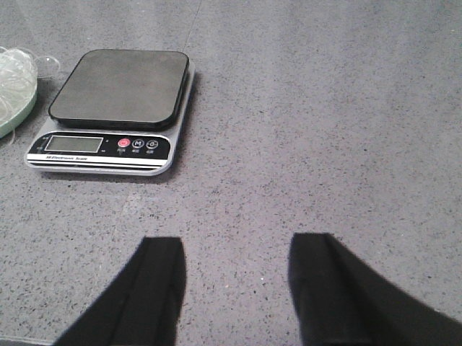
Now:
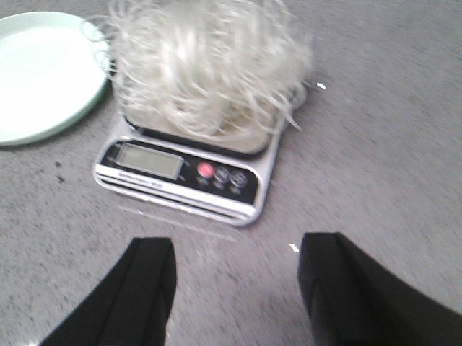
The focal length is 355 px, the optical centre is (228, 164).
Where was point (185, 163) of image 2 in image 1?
[105, 140]
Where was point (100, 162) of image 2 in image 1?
[30, 152]
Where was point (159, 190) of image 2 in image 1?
[84, 162]
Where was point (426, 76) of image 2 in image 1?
[296, 67]
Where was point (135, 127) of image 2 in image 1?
[60, 121]
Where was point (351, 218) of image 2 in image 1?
[249, 161]
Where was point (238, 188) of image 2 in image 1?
[151, 149]
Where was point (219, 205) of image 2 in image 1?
[136, 162]
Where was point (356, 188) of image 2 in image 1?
[251, 142]
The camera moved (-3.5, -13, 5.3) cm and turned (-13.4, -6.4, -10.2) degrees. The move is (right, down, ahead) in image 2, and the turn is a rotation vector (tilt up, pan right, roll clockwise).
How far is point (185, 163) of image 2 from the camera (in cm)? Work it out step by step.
Same point in image 1: (105, 140)
Lens distortion: small
With the camera's turn undone = (105, 140) rotated by (13.4, 6.4, 10.2) degrees = (157, 37)
Parallax in y = 37 - 163 = -126 px
Pixels from centre = 37 - 164 = -127 px
Depth = (focal length * move down - pixels from centre * move ahead) / parallax = (355 * (-13) - (-127) * 5.3) / (-126) = (-4615 - (-673.1)) / (-126) = -3941.9 / (-126) = 31.3 cm
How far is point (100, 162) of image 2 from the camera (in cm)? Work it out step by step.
Same point in image 1: (30, 152)
Lens distortion: small
With the camera's turn undone = (30, 152) rotated by (13.4, 6.4, 10.2) degrees = (84, 38)
Parallax in y = 38 - 162 = -124 px
Pixels from centre = 38 - 164 = -126 px
Depth = (focal length * move down - pixels from centre * move ahead) / parallax = (355 * (-13) - (-126) * 5.3) / (-124) = (-4615 - (-667.8)) / (-124) = -3947.2 / (-124) = 31.8 cm
